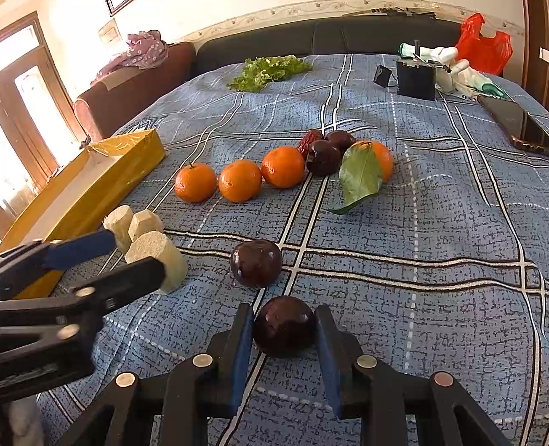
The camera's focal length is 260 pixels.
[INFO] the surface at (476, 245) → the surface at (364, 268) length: 74 mm.
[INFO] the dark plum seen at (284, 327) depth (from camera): 102 mm.
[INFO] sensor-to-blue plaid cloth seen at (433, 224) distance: 147 mm.
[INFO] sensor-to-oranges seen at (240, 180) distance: 193 mm.
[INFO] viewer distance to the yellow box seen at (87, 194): 221 mm.
